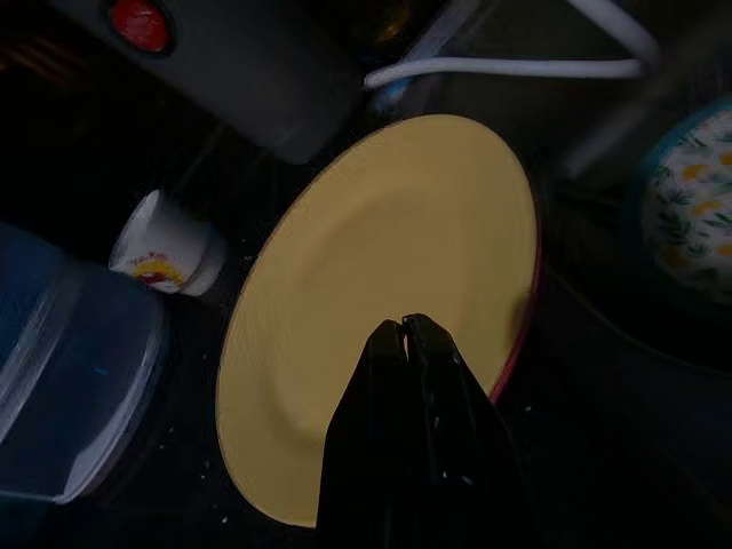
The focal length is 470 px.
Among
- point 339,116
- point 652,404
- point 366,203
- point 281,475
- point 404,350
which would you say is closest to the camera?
point 404,350

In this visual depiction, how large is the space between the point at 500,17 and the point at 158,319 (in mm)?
437

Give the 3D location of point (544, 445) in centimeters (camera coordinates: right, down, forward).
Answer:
(6.3, 6.2, 16.8)

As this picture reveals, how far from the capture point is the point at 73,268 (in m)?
0.449

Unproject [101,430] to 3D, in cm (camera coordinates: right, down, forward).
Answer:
(-24.5, 14.3, 42.6)

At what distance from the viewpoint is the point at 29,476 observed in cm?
39.0

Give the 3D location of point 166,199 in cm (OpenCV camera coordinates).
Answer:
(-18.9, -7.0, 43.5)

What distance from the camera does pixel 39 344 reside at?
0.386m

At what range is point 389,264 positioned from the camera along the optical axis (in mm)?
248

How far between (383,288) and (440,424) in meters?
0.170

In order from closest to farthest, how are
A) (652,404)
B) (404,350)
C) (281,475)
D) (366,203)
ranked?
(404,350) → (652,404) → (281,475) → (366,203)

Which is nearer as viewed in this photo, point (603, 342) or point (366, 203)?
point (603, 342)

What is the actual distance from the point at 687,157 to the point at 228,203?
445 millimetres

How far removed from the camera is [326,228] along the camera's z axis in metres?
0.310

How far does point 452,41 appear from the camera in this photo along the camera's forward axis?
16.15 inches

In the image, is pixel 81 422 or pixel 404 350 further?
pixel 81 422

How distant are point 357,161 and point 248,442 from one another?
0.175 m

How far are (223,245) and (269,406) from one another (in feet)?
0.814

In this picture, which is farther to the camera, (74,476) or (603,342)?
(74,476)

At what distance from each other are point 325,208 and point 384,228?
62 millimetres

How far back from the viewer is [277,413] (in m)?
0.257

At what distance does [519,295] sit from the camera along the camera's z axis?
16.0 cm

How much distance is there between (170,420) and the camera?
40.8 cm
